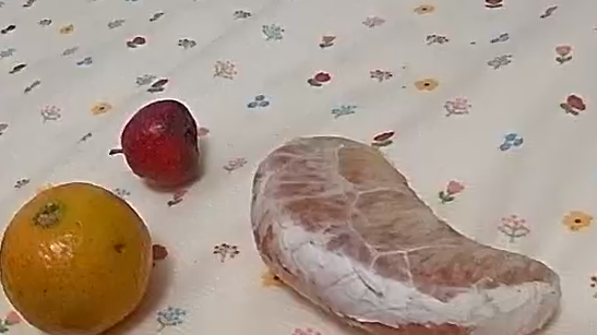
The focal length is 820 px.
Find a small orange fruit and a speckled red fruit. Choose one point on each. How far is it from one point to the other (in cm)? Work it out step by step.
Small orange fruit: at (76, 251), depth ~ 18.9 cm
Speckled red fruit: at (162, 143), depth ~ 23.4 cm
Gap in the image plane ~ 3.2 cm
Depth gap = 23.4 - 18.9 = 4.5 cm
Distance = sqrt(gap in the image plane**2 + depth gap**2) = sqrt(3.2**2 + 4.5**2) = 5.5 cm
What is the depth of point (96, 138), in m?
0.273
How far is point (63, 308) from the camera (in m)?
0.191
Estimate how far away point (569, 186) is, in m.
0.196
